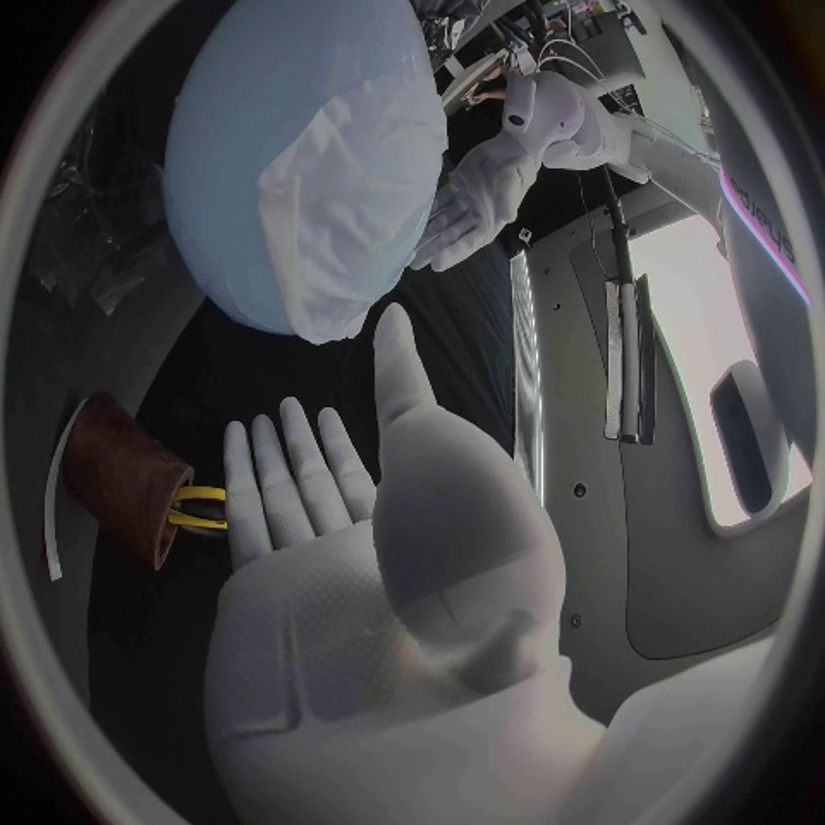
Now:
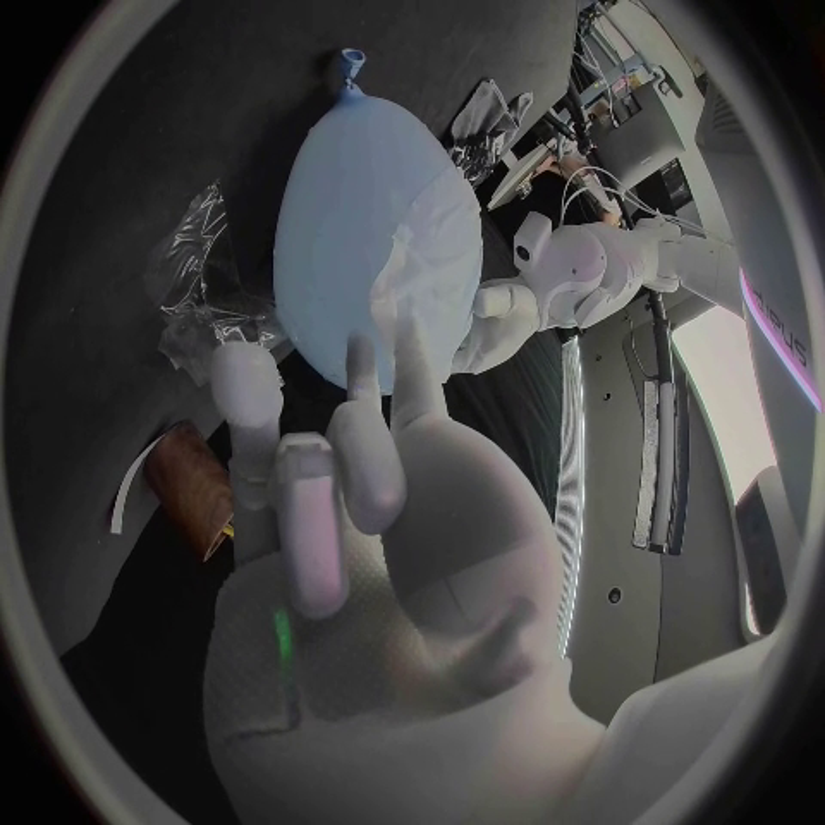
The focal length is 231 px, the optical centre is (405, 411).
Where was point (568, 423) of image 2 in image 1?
[520, 336]
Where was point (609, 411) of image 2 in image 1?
[561, 320]
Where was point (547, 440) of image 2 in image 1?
[501, 352]
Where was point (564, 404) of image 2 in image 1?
[515, 317]
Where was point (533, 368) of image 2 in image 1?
[483, 282]
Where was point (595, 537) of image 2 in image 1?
[557, 439]
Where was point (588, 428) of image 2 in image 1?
[540, 339]
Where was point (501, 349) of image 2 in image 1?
[484, 228]
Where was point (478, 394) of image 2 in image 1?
[428, 306]
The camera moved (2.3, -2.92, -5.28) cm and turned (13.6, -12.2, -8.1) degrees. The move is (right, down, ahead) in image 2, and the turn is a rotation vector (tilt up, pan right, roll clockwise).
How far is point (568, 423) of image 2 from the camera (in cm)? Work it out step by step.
Same point in image 1: (520, 336)
Lens distortion: too large to triangulate
Depth by eye: about 173.9 cm
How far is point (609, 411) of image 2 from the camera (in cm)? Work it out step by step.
Same point in image 1: (561, 320)
Lens distortion: too large to triangulate
Depth by eye: about 146.5 cm
